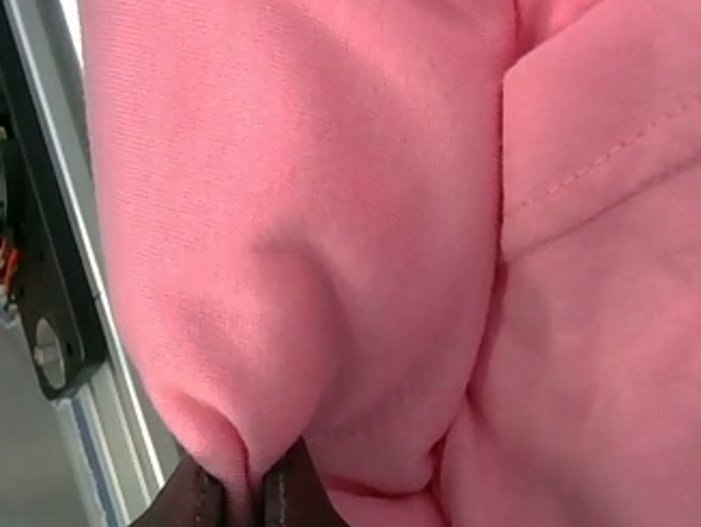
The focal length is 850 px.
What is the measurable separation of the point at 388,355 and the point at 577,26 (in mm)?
56

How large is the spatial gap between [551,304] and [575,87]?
0.108 ft

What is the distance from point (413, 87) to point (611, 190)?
0.03 metres

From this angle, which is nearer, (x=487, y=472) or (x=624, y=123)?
(x=624, y=123)

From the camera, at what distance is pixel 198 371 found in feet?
0.40

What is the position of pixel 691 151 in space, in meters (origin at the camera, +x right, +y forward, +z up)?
(0.043, 0.114, 0.014)

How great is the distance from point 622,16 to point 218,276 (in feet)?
0.21

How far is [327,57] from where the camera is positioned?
0.405ft

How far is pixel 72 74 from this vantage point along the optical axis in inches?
12.66

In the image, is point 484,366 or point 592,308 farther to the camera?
point 484,366

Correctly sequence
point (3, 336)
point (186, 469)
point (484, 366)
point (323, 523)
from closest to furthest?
point (323, 523), point (186, 469), point (484, 366), point (3, 336)

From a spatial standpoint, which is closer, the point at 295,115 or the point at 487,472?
the point at 295,115

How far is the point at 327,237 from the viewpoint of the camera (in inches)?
4.96

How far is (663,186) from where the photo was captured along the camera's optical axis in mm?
119

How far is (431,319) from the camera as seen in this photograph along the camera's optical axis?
0.14 metres

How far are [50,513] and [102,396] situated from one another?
0.411 feet

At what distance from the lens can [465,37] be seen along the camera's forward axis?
5.18 inches

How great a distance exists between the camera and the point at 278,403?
0.12 metres

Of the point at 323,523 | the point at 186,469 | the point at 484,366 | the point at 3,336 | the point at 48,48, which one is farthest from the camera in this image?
the point at 3,336

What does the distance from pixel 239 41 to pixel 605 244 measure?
0.06m

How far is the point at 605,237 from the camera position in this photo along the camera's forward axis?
0.415 ft

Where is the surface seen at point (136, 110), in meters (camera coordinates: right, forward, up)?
(-0.031, 0.124, 0.022)

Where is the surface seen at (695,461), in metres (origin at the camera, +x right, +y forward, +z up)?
(0.047, 0.118, -0.027)
